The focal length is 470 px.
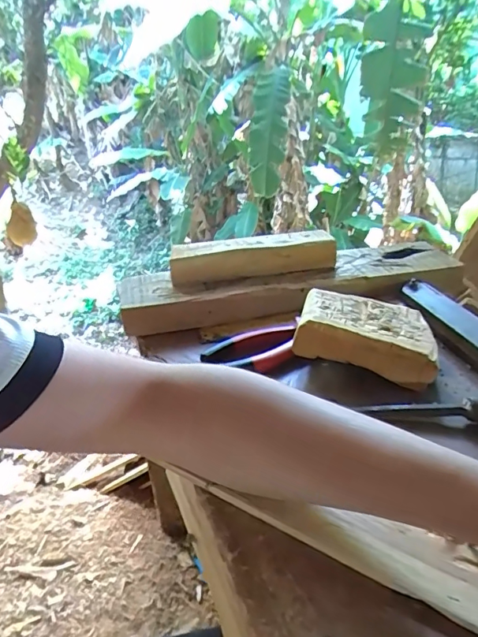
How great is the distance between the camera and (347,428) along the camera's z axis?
275 millimetres

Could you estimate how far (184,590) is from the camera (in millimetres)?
1069

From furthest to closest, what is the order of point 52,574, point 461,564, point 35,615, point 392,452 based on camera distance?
point 52,574, point 35,615, point 461,564, point 392,452

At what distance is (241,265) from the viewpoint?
2.021 feet

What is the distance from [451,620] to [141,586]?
3.284ft

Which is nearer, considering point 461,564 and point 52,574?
point 461,564

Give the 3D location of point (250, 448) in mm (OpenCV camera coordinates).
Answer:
(7, 83, 297)

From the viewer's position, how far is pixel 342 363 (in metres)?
0.472

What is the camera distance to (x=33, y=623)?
1.021 meters

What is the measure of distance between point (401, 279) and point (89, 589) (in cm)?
100.5

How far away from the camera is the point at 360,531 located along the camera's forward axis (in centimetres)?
31.0

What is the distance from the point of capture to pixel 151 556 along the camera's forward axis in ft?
3.842

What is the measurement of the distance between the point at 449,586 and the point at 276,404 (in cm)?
14.5

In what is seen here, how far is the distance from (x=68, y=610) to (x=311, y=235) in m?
0.987

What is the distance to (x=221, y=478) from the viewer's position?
0.326 meters

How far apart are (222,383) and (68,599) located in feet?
3.393

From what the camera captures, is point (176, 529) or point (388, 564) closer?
point (388, 564)

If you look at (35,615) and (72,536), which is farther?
(72,536)

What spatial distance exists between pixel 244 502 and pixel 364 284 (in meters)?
0.360

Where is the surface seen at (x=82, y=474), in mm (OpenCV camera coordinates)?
(-691, 691, 2064)

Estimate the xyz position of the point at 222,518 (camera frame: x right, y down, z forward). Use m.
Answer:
(-0.011, 0.141, 0.331)

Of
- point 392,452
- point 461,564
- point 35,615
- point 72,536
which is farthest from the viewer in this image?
point 72,536

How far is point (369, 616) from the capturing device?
0.268 meters
